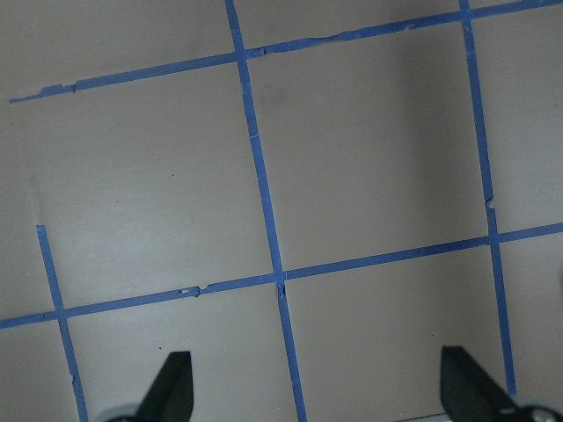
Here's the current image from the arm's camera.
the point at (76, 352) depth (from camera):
46.1 cm
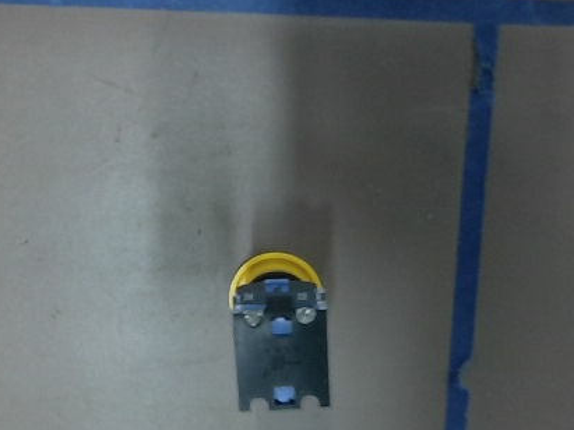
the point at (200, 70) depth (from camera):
25.8 cm
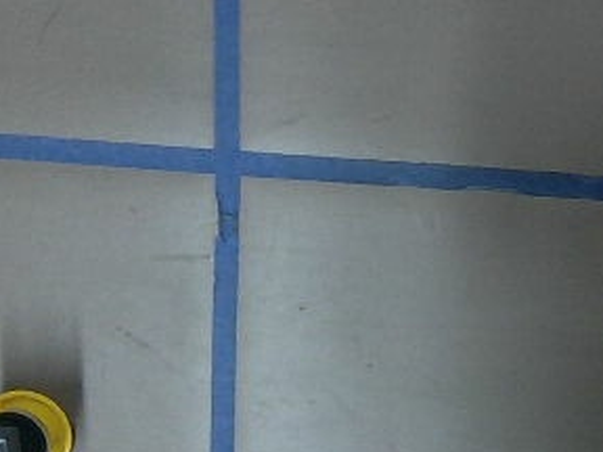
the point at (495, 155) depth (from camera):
38.9 cm
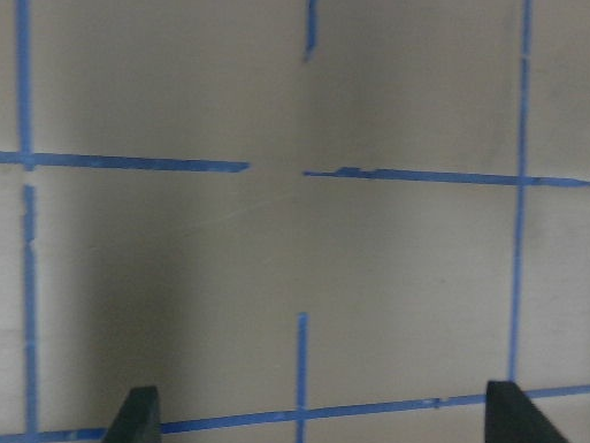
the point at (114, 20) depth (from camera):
43.2 cm
